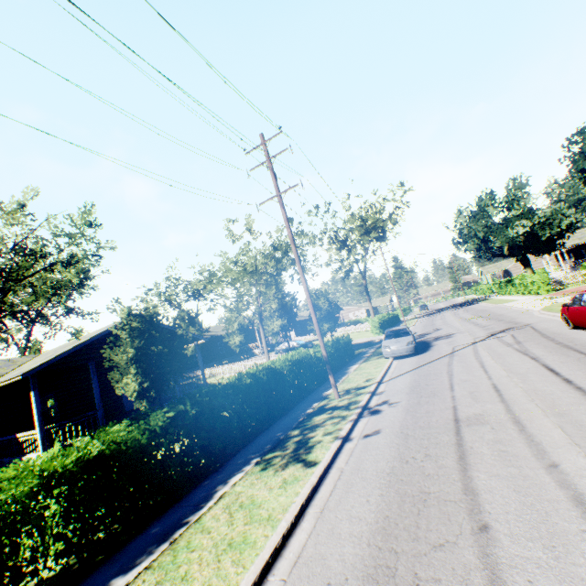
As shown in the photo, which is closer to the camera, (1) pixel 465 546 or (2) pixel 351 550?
(1) pixel 465 546

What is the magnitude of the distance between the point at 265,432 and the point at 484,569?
24.8 ft

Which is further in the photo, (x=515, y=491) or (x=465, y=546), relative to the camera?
(x=515, y=491)

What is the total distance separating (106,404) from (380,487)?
20.8 meters

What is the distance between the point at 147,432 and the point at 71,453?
4.92 ft

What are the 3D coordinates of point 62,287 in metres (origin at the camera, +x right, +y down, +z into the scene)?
(-8.09, -0.21, 10.30)

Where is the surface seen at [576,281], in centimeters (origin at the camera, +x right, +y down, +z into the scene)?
(3294, -133, 3406)

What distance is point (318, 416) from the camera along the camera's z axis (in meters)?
10.1

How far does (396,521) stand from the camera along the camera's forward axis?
4.26 metres

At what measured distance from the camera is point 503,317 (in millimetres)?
21797

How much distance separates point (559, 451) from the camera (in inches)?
187

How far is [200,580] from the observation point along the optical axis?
4.06 m

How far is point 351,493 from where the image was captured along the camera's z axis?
5.29 meters

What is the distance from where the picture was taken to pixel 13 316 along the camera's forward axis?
29.1 feet

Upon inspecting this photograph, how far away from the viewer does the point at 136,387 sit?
12234 mm

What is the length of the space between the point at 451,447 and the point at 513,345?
9.21 meters

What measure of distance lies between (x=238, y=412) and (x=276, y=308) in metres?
17.3

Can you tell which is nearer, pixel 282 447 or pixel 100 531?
pixel 100 531

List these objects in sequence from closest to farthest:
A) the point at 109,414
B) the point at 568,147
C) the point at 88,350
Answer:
the point at 88,350, the point at 109,414, the point at 568,147

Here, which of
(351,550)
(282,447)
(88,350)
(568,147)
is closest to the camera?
(351,550)

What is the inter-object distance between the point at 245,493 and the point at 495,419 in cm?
564

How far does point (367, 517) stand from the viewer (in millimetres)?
4520

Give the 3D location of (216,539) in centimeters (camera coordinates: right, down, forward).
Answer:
(-126, 408, 485)
